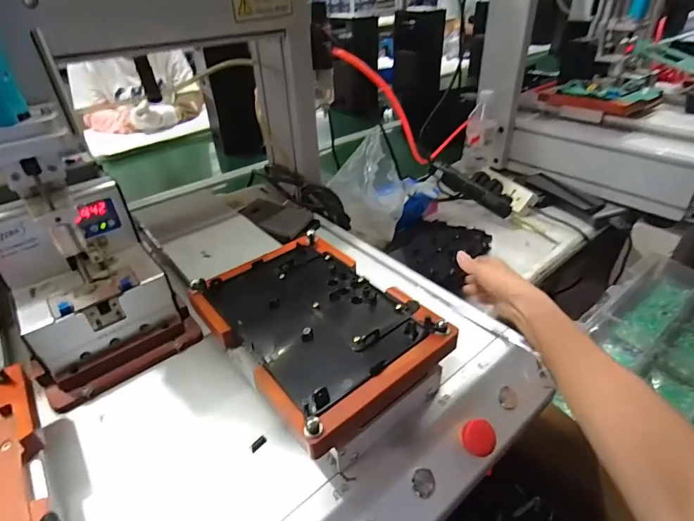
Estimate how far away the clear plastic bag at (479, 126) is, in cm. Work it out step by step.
Edges: (488, 89), (473, 172)
Real size ≈ 20.5 cm
Size in pixels = sqrt((488 - 473)^2 + (172 - 89)^2) = 84 px
Focal length ≈ 400 px
Depth = focal length * real size / size in pixels = 400 * 20.5 / 84 = 97.6 cm
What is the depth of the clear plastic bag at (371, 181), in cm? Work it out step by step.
Edges: (375, 129), (383, 247)
Real size ≈ 21.9 cm
Size in pixels = sqrt((383 - 375)^2 + (247 - 129)^2) = 118 px
Depth = focal length * real size / size in pixels = 400 * 21.9 / 118 = 74.2 cm
